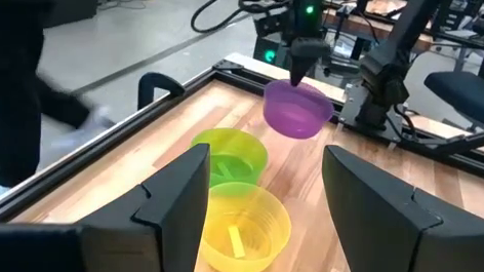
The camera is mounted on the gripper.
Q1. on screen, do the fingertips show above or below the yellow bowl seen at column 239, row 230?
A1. Above.

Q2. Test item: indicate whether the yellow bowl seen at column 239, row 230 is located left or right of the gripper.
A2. Left.

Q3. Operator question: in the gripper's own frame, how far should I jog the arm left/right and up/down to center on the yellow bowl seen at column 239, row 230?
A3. Left: 0.6 inches, then down: 9.8 inches.

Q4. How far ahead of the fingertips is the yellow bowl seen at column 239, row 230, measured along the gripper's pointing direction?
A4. 10.0 inches.

